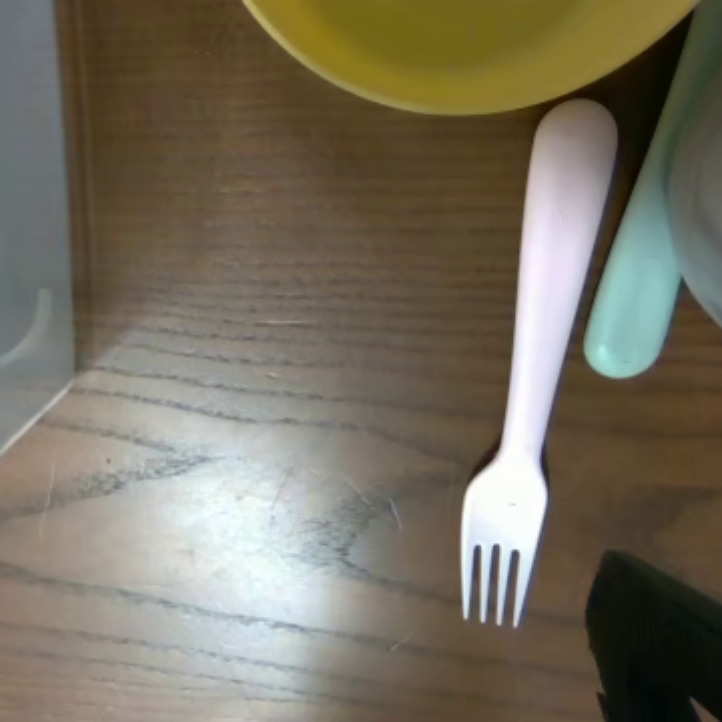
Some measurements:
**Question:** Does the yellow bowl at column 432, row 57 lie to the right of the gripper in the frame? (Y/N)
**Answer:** Y

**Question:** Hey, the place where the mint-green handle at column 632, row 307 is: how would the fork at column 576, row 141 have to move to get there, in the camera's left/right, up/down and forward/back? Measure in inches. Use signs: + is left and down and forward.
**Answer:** -0.8, 1.7, 0.3

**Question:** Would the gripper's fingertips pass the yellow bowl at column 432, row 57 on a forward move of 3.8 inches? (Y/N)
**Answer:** N

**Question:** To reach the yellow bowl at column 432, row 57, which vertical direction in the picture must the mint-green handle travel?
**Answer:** up

